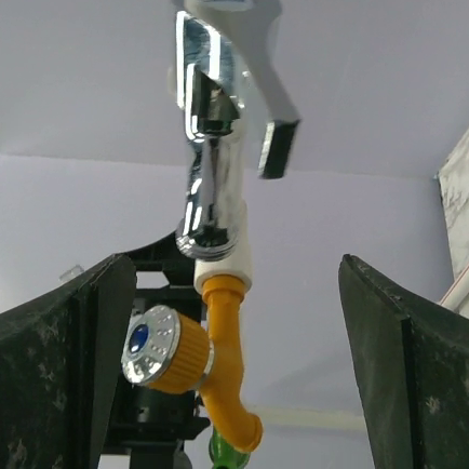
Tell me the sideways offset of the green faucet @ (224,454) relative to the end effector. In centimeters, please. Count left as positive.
1.6
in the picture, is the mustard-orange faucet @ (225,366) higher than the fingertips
no
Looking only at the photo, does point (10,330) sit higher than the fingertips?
no
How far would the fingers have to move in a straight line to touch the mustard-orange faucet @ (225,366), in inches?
3.8
